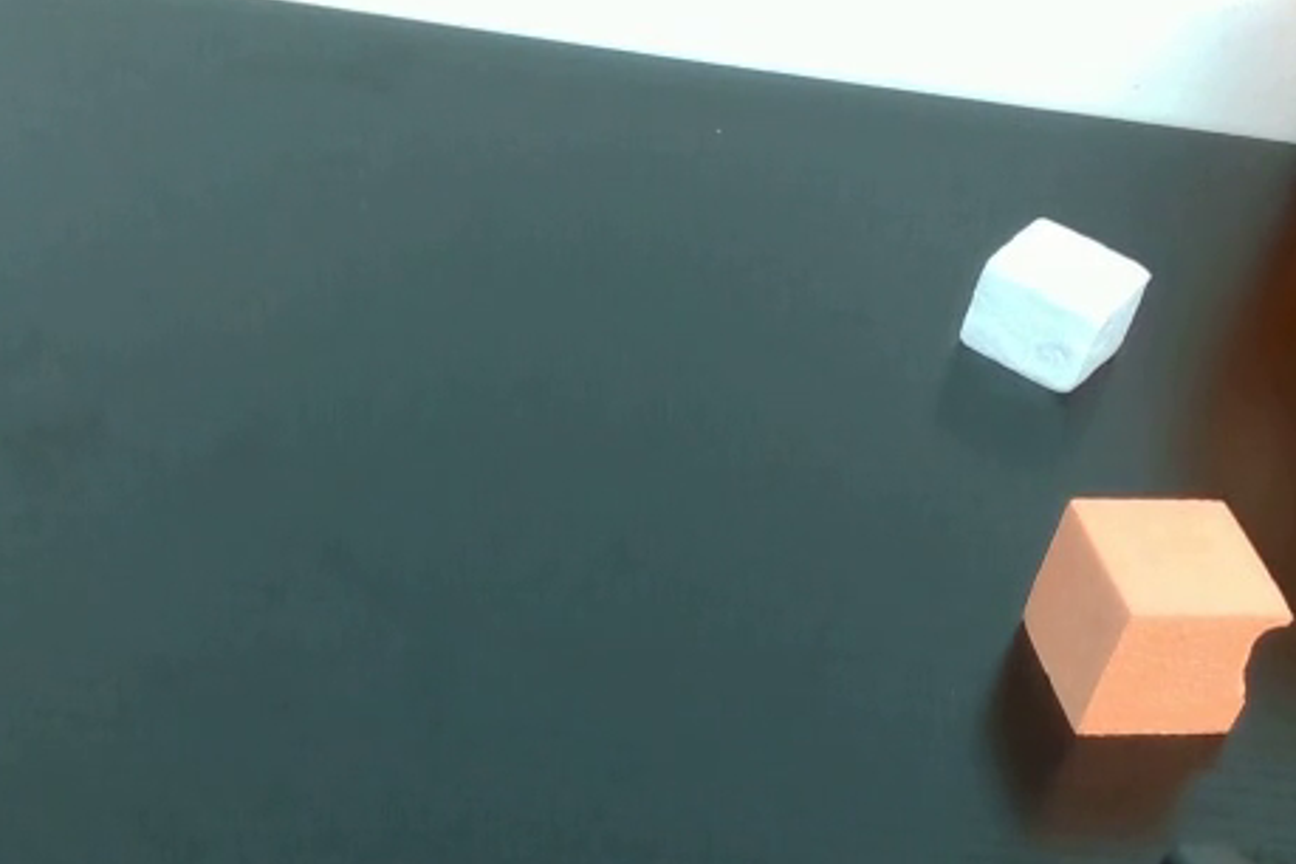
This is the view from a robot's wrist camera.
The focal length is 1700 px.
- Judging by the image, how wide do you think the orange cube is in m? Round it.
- 0.06 m
